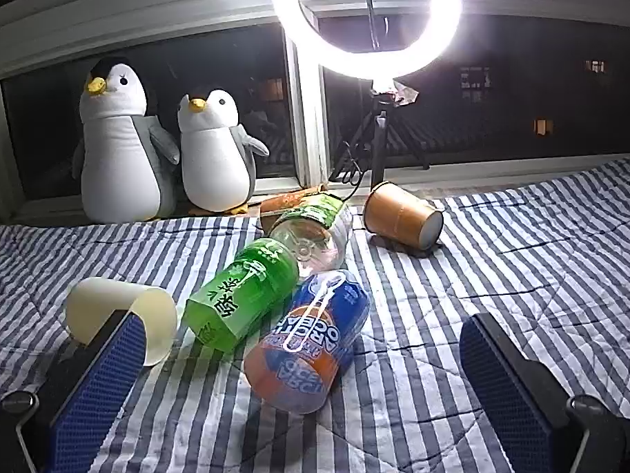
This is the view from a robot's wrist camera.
Q1. If the brown tube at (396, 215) and the green bottle at (228, 305) were both pushed leftward across the camera's view, which of the green bottle at (228, 305) or the brown tube would be in the lead?
A1. the green bottle

Q2. If the brown tube started tipping sideways toward the green bottle at (228, 305), which side of the brown tube, left or right as the camera sees it, would need a brace?
A2. left

Q3. Suppose two grippers wait at opposite side edges of the image. Which one, right or left, has the longer reach to the cream-white cup?
A3. right

